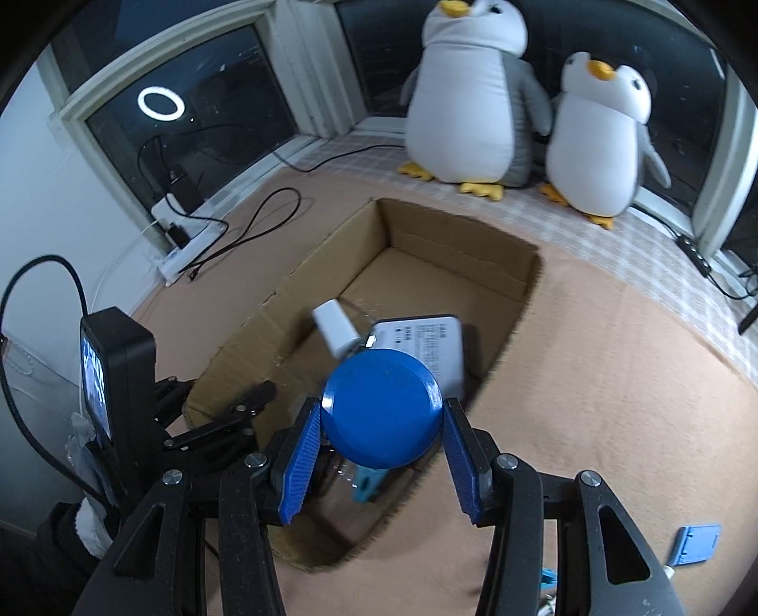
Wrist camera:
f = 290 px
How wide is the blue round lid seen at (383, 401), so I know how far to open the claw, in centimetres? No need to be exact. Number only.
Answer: 5
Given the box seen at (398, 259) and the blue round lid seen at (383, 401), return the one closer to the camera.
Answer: blue round lid
